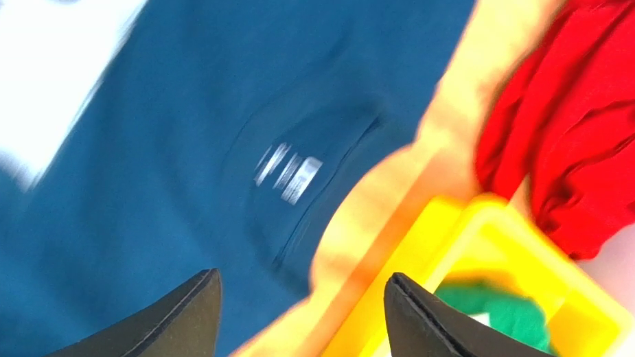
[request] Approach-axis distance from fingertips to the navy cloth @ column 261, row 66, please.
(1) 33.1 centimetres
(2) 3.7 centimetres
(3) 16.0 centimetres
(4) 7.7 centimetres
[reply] (3) 16.0 centimetres
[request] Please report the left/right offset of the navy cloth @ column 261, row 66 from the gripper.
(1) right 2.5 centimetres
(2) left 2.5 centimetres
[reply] (2) left 2.5 centimetres
